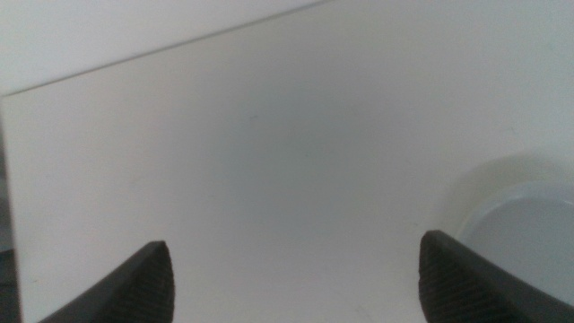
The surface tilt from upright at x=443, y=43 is 90 deg.
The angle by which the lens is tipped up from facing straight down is 19 deg.
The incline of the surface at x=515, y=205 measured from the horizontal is 6 deg.
